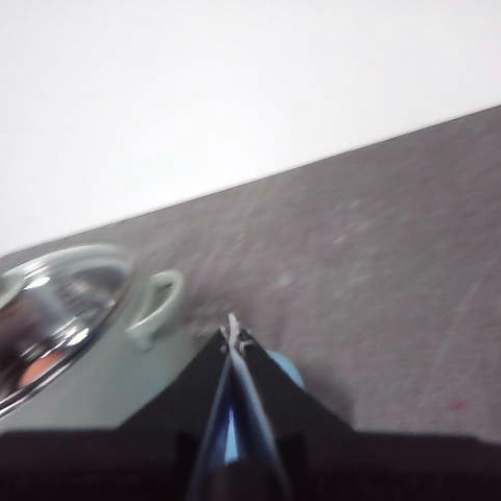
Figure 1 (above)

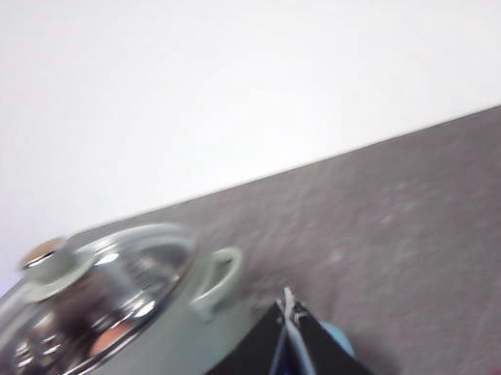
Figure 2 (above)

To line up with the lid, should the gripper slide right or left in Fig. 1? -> Left
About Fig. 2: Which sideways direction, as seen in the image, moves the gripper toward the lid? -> Left
